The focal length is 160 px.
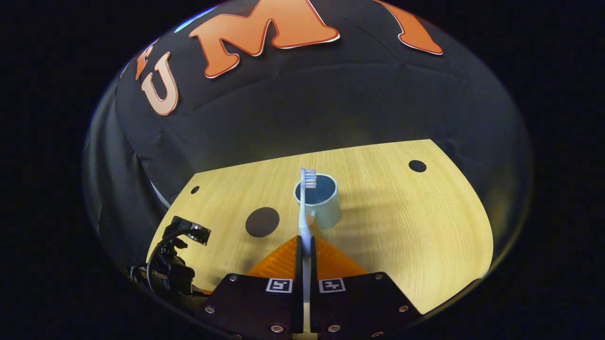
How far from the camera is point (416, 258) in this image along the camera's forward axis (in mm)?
180

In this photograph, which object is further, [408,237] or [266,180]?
[266,180]

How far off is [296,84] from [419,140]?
1.503 feet

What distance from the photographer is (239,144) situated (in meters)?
0.472

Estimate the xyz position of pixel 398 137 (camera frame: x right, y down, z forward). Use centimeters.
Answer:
(31.6, -13.7, 42.0)

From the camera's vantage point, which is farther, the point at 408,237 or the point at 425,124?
the point at 425,124

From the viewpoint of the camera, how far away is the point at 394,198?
0.981 feet

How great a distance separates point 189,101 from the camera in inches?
12.22

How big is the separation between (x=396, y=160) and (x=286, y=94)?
36.6 cm

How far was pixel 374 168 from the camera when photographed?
0.384 m

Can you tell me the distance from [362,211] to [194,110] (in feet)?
1.854

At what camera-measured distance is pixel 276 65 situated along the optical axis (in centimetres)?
25.5

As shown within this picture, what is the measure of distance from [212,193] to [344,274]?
1.755ft

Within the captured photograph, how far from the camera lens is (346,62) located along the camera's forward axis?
0.240 meters

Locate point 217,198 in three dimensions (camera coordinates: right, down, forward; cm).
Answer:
(-28.9, 9.4, 44.6)

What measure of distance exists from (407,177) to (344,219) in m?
0.211

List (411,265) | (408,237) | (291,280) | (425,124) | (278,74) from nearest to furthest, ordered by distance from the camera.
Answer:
(291,280) < (411,265) < (408,237) < (278,74) < (425,124)

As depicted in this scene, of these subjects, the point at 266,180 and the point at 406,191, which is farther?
the point at 266,180

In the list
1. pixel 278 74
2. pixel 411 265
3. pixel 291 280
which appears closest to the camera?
pixel 291 280

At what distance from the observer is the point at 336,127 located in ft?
1.336

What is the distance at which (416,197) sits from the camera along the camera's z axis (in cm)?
28.1

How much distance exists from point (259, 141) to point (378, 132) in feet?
1.228

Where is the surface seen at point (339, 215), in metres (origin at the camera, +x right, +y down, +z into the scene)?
(0.071, 0.094, 0.286)
